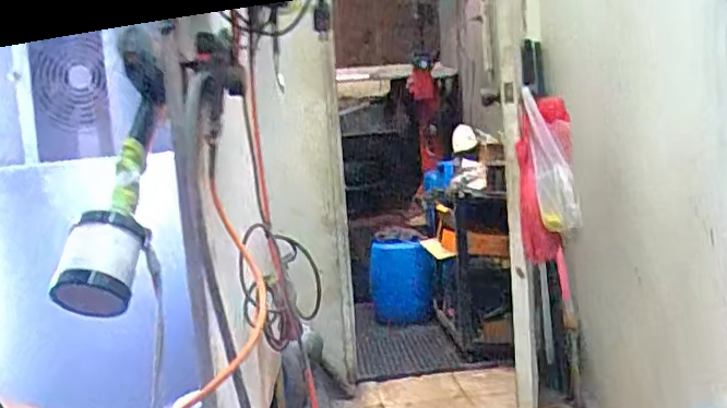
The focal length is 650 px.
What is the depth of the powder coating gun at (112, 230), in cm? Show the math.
Edge pixels: (154, 36), (80, 315)
Real size ≈ 36.0 cm
Size in pixels = √((154 - 80)² + (315 - 36)²) = 289 px
Distance from the camera = focal length × real size / size in pixels = 650 × 36.0 / 289 = 81.0 cm
